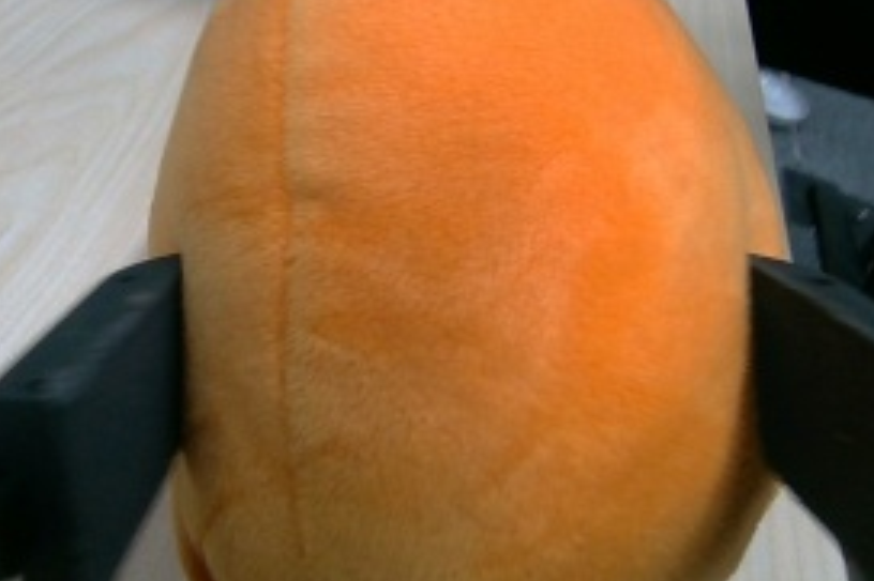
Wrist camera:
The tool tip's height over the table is seven centimetres.
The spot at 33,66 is zero centimetres above the table.
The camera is fifteen centimetres above the table.
